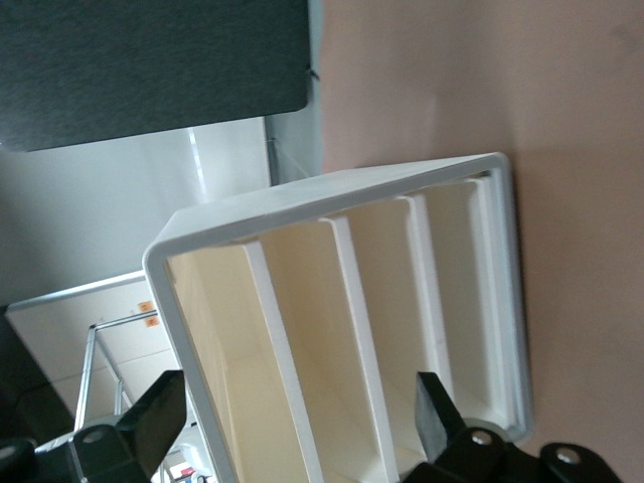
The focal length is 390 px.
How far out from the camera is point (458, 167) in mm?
313

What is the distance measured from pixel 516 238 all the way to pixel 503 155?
0.248ft

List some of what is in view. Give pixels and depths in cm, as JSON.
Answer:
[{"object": "slats", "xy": [352, 332], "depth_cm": 32.4}]

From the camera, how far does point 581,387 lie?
318 mm

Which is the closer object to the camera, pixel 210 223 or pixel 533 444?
pixel 210 223

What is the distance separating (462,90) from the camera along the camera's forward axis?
365mm

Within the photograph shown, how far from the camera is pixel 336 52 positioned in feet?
1.958

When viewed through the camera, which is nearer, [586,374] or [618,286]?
[618,286]

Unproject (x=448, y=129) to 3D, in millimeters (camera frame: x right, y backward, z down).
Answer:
(126, -397, -119)

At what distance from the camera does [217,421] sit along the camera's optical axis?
277 millimetres

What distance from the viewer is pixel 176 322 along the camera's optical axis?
0.258 m

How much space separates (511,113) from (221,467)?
358mm

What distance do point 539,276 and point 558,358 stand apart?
73 millimetres

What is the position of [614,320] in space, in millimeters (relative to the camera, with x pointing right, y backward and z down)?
(207, -276, 53)

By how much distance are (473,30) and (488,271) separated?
0.211 metres

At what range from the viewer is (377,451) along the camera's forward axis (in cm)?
36.5

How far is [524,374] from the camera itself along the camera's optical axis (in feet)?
1.218

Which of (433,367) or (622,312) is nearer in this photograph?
(622,312)
